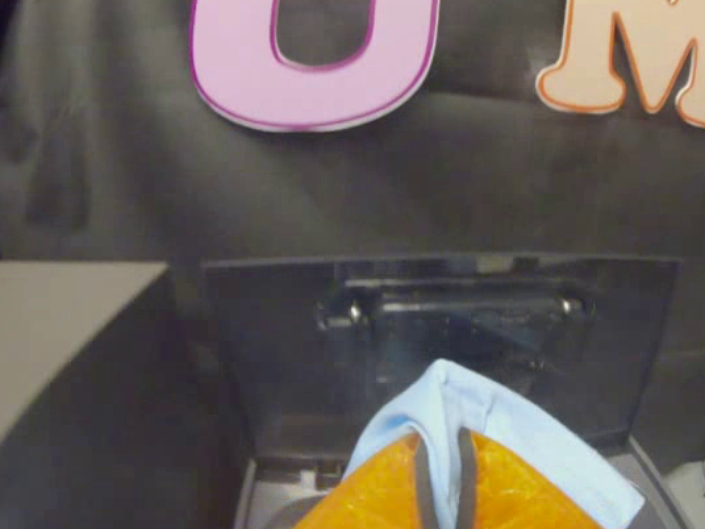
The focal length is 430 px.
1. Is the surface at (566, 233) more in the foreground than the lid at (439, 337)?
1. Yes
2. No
2
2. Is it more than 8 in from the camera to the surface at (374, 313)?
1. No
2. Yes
2
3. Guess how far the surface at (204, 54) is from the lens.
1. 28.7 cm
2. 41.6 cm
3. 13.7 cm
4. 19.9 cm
2
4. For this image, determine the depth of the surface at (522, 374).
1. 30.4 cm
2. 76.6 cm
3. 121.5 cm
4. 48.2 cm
1
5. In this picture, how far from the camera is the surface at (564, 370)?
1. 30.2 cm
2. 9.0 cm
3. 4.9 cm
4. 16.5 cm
1
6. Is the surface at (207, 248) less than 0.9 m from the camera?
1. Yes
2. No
1
